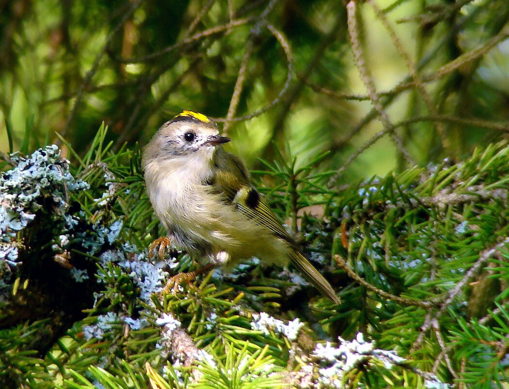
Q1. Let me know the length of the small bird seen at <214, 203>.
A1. 94 mm

